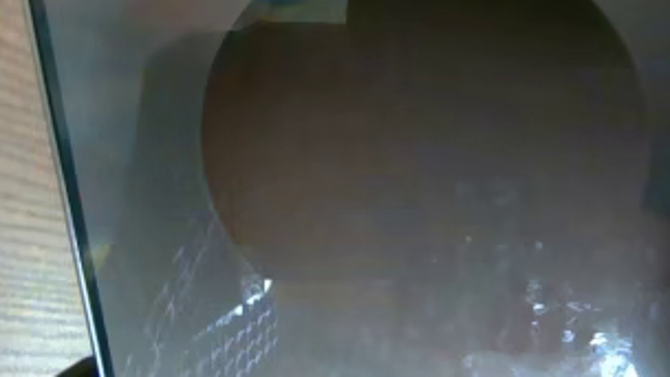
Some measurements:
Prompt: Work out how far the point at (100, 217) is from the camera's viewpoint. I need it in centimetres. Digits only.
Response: 8.4

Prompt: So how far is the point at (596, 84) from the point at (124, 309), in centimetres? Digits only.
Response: 6.0

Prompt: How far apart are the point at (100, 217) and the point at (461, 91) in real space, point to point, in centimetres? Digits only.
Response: 4.3

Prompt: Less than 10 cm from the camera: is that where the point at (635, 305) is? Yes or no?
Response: yes

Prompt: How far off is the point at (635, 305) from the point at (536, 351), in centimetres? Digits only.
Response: 1.3

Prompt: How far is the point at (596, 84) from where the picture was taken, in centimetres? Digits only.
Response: 6.9

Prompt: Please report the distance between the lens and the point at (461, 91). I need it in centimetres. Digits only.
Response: 7.2

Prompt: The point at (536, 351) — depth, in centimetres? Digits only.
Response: 8.3

